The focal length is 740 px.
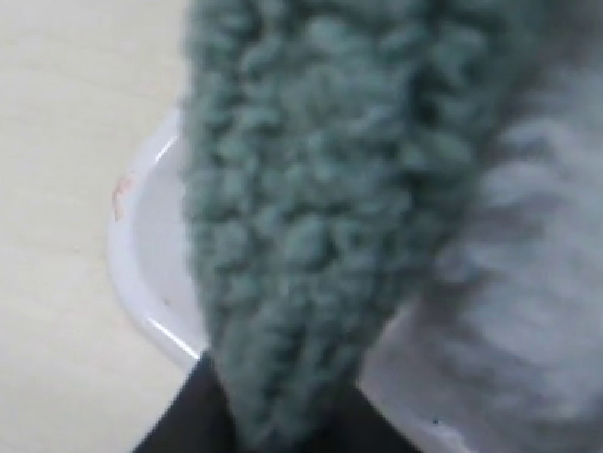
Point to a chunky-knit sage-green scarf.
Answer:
[343,120]

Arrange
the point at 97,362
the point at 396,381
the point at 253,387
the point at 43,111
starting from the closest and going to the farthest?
1. the point at 253,387
2. the point at 396,381
3. the point at 97,362
4. the point at 43,111

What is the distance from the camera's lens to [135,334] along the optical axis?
16.4 centimetres

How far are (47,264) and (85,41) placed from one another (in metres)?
0.06

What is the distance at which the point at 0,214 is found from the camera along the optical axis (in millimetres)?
182

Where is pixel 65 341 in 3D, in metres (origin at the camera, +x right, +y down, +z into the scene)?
(-0.054, 0.026, 0.166)

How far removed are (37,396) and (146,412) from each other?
0.03 meters

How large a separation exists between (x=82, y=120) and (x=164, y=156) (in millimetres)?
28

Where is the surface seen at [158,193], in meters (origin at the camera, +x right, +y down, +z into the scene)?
(-0.034, -0.008, 0.173)

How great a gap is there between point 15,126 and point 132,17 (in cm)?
4.2

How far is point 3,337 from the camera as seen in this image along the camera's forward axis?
0.556 feet

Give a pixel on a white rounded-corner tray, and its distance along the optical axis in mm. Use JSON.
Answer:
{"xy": [147, 258], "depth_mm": 168}

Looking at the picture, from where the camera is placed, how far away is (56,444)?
158 millimetres

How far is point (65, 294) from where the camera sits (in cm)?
17.1

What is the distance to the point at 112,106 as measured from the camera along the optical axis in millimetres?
188

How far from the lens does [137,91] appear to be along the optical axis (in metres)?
0.19

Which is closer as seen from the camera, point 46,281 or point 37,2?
point 46,281

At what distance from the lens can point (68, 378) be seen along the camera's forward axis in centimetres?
16.3

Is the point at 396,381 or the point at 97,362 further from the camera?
the point at 97,362
